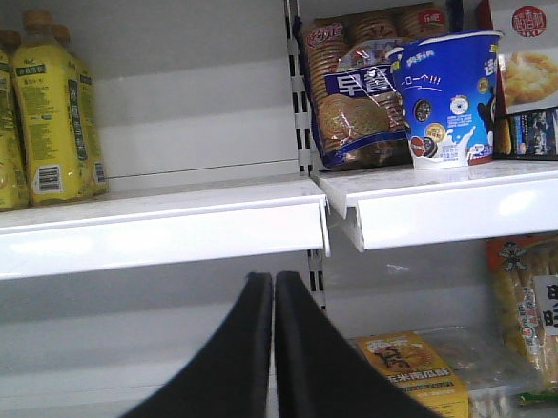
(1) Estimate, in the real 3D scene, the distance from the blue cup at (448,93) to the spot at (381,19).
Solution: 21.0 cm
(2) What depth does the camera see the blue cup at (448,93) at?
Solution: 38.6 cm
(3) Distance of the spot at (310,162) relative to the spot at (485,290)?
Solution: 29.4 cm
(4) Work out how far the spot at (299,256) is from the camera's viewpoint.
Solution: 64.0 cm
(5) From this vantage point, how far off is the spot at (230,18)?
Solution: 60.7 cm
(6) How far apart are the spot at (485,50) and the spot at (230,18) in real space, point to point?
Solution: 34.7 cm
